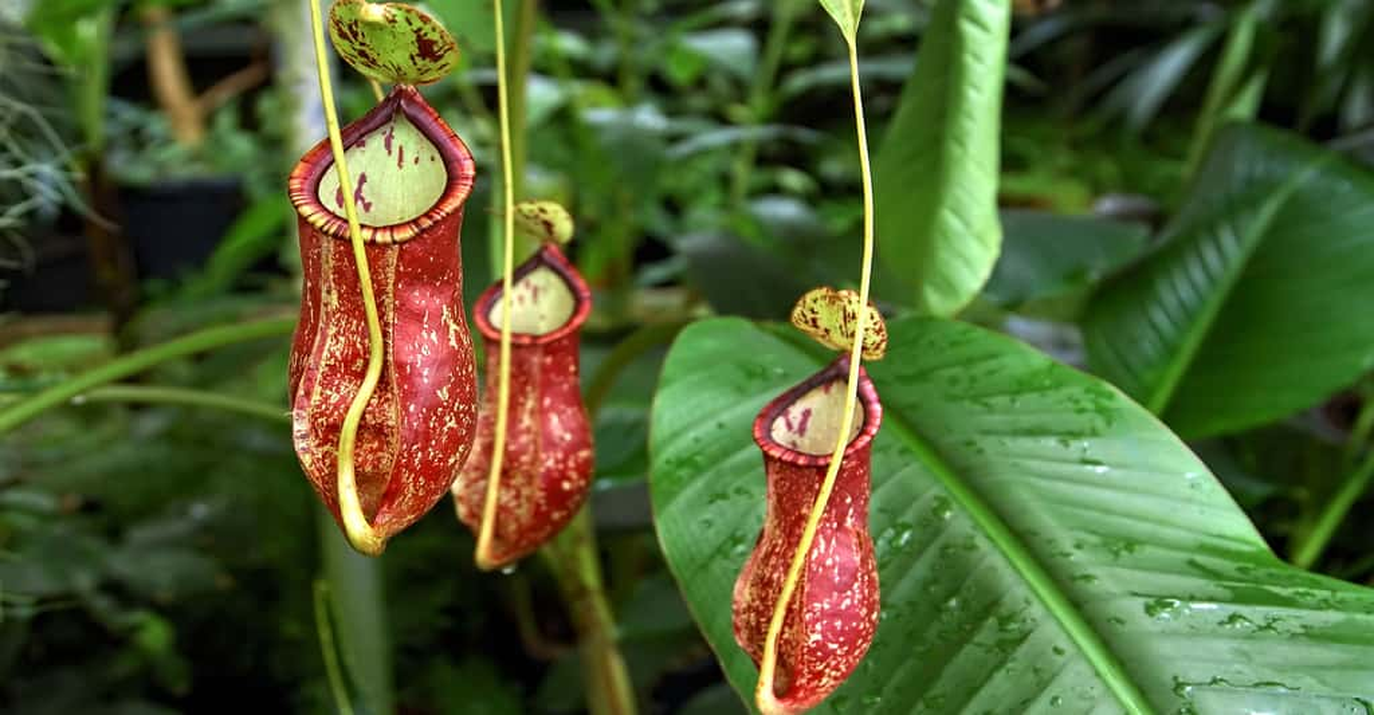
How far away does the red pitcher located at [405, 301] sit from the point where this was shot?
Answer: 364 mm
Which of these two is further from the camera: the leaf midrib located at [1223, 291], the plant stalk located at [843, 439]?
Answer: the leaf midrib
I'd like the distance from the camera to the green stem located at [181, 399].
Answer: 567 mm
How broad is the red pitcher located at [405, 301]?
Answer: 42 mm
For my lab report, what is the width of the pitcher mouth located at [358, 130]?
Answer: 49 mm
